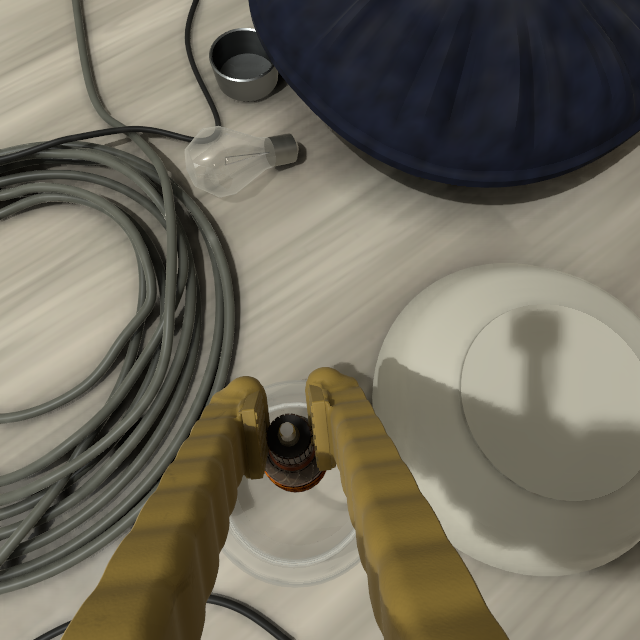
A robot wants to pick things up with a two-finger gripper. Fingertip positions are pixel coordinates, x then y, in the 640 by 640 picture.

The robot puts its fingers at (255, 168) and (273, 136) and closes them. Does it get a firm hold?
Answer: Yes

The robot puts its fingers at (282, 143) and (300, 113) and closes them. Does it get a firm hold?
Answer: No

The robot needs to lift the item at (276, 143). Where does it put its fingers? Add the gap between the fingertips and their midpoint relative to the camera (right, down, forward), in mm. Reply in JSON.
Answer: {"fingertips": [[249, 158], [310, 153]], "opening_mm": 57, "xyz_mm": [-38, -155, 418]}

